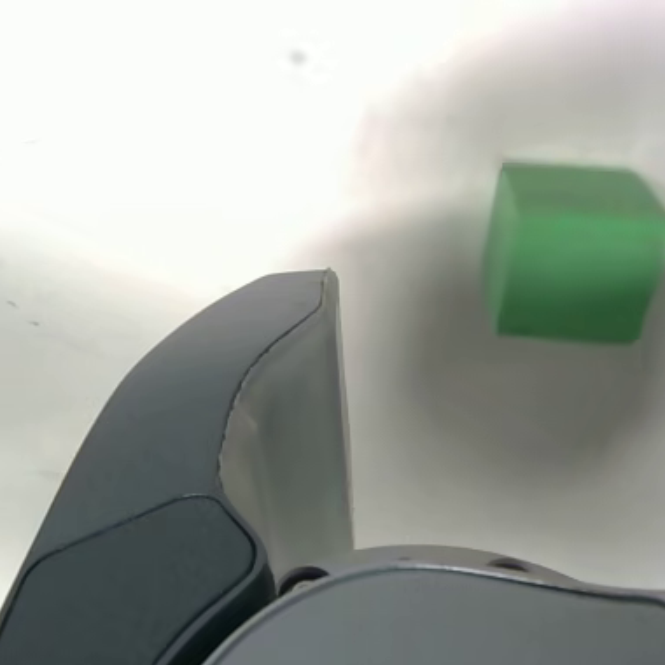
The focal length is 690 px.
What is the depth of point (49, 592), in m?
0.07
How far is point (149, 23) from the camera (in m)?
0.20
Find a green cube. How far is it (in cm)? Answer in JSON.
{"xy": [576, 247], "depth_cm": 17.8}
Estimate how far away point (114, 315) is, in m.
0.25
